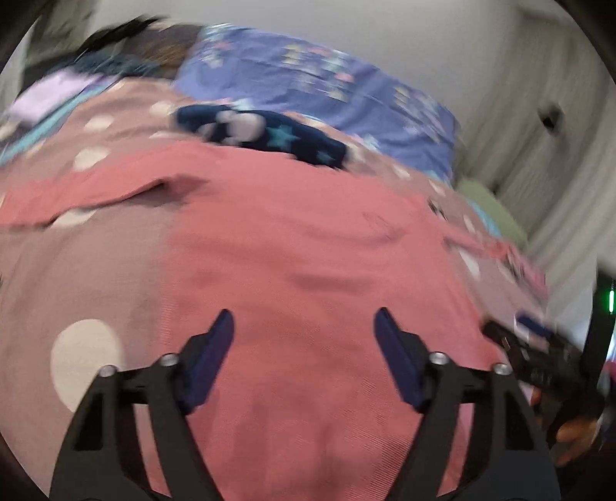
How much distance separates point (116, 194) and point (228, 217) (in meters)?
0.139

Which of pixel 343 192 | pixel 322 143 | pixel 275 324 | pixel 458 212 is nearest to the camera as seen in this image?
pixel 275 324

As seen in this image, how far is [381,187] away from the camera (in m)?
0.449

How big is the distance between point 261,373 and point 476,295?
338 millimetres

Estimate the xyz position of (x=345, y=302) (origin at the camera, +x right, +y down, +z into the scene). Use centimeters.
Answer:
(3.7, 4.7, 21.0)

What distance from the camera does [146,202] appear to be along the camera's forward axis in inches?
8.09

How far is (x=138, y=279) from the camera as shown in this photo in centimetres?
14.9

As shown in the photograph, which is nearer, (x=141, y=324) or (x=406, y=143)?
(x=141, y=324)

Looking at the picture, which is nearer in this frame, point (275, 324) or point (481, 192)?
point (275, 324)

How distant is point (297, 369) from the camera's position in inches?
5.96

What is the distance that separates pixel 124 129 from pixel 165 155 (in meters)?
0.226

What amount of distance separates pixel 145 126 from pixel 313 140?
37.4cm

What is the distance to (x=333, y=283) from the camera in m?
0.222

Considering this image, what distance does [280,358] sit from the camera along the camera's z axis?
15.4cm

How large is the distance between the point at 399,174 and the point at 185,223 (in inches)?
27.83

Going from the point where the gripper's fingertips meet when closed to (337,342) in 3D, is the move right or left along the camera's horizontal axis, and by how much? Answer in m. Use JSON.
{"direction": "right", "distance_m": 0.026}

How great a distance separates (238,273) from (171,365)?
0.414 ft

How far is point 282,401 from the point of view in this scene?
5.15 inches

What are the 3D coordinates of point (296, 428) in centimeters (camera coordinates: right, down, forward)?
(-0.5, 11.3, 12.0)

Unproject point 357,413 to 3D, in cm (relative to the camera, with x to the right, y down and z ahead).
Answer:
(3.8, 11.7, 13.8)

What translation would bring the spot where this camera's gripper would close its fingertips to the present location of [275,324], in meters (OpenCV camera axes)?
(-0.022, 0.021, 0.041)

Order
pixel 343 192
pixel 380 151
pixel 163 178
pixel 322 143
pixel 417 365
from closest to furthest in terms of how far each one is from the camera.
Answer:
1. pixel 417 365
2. pixel 163 178
3. pixel 343 192
4. pixel 322 143
5. pixel 380 151

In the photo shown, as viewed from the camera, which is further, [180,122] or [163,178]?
[180,122]

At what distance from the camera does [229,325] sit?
10.3 centimetres

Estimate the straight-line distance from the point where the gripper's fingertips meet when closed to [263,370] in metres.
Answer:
0.054

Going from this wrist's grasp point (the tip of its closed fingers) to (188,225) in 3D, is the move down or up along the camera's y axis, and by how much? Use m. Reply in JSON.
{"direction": "up", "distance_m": 0.058}

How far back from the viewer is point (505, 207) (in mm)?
995
